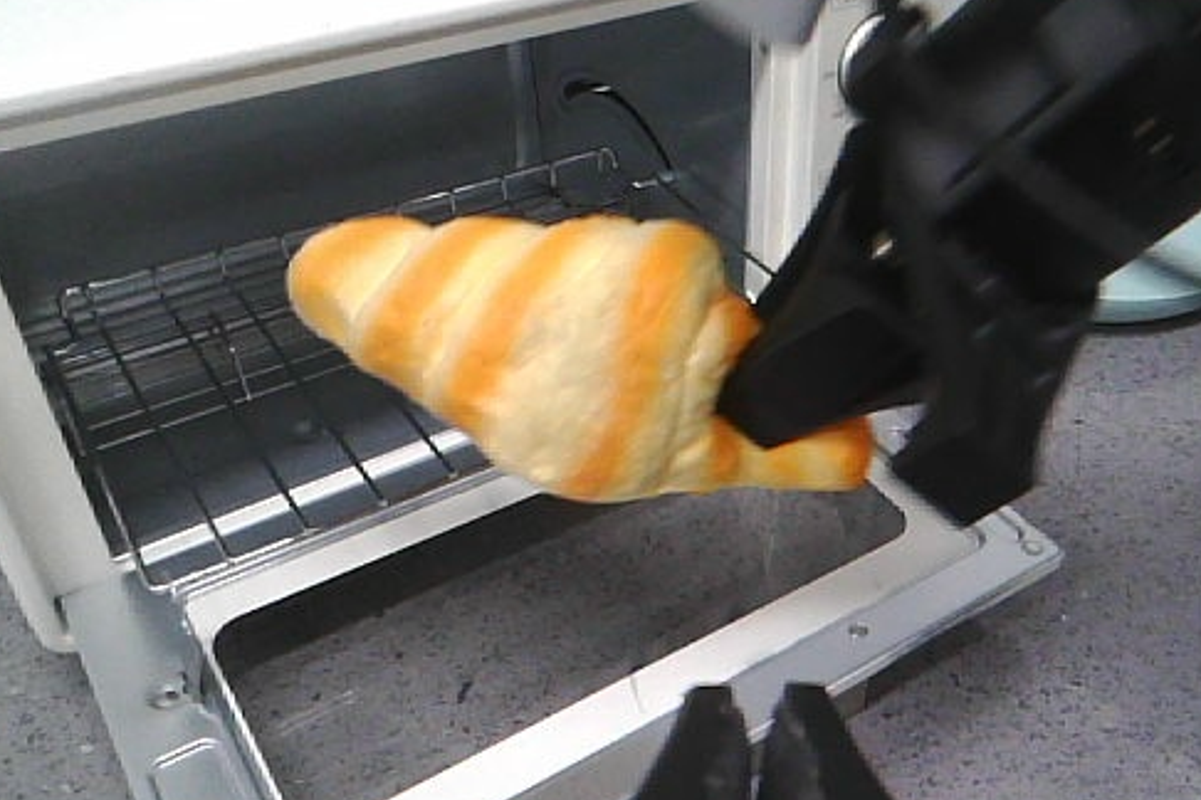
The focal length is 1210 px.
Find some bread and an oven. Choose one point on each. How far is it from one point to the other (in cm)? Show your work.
Bread: pixel (574, 341), depth ≈ 27.2 cm
Oven: pixel (394, 675), depth ≈ 41.2 cm
Gap across the image ≈ 13.1 cm
Depth gap = 41.2 − 27.2 = 14.0 cm
Distance = √(gap across the image² + depth gap²) = √(13.1² + 14.0²) = 19.2 cm
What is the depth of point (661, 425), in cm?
27.7
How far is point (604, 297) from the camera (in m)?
0.272
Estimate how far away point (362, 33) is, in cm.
33.4
